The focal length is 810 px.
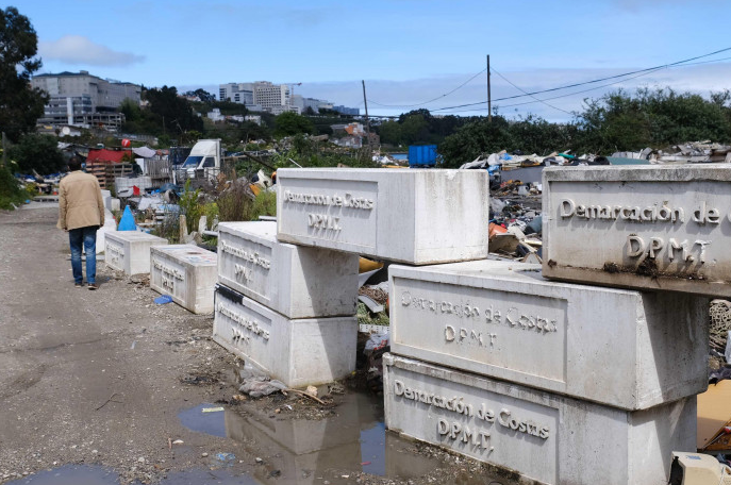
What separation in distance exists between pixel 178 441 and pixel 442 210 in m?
2.49

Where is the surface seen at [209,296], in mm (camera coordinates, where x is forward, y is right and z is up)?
(9940, -1928, -663)

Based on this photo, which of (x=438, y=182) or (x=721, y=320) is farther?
(x=721, y=320)

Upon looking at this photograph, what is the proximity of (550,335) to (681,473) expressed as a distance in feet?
3.36

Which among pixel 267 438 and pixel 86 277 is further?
pixel 86 277

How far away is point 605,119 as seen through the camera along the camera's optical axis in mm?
44442

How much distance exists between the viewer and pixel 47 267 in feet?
44.9

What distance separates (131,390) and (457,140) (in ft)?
123

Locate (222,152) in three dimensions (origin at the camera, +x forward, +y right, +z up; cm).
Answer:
(3456, -607, 382)

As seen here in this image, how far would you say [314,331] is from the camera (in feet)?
22.8

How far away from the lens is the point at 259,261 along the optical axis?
754cm

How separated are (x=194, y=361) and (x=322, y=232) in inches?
87.8

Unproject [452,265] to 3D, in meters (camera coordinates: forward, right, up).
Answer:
(5.64, 0.61, -0.16)

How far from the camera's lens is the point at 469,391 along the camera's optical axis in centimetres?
517

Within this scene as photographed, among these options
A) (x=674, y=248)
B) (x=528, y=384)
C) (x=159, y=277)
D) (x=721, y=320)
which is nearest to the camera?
(x=674, y=248)

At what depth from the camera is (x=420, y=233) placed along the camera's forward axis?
5521 millimetres

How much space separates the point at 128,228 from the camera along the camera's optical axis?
1545 centimetres

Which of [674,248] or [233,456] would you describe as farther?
[233,456]

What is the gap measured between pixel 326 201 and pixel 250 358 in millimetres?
1988

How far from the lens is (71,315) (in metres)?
9.77

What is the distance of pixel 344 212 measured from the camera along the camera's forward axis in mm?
6283

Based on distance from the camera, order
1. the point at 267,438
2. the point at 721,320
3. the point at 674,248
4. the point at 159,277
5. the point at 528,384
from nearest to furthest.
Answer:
the point at 674,248
the point at 528,384
the point at 267,438
the point at 721,320
the point at 159,277

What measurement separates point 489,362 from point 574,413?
2.24 ft
